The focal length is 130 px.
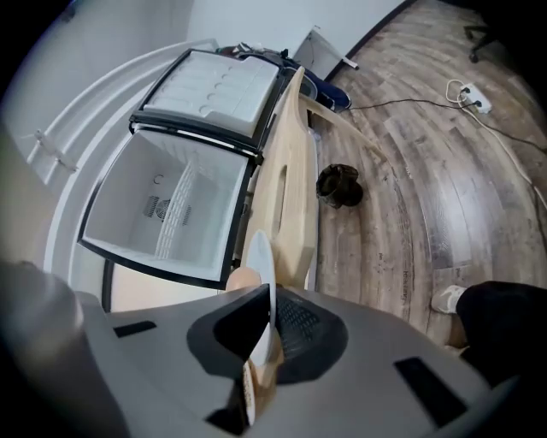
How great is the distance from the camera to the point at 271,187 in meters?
0.24

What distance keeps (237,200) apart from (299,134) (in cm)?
24.0

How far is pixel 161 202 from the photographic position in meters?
0.43

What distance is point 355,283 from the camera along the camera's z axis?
0.67 m

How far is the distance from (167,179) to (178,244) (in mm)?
288

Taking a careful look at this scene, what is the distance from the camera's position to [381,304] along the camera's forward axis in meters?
0.48

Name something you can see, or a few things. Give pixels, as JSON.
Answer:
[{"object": "egg", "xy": [243, 280]}]

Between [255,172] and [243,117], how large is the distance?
0.17 metres

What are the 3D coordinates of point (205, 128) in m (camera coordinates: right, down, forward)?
(-0.197, -0.269, 0.304)

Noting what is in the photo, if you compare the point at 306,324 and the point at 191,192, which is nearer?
the point at 306,324

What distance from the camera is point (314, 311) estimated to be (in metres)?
0.06

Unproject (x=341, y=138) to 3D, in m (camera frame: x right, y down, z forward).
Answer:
(0.682, -0.830, 1.075)

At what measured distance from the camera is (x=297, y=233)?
117 millimetres

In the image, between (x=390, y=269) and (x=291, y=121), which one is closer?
(x=291, y=121)

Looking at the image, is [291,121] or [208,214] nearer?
[291,121]

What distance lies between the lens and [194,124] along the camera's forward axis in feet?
0.95

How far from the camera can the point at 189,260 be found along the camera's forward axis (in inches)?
16.84

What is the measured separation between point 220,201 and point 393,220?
2.955ft
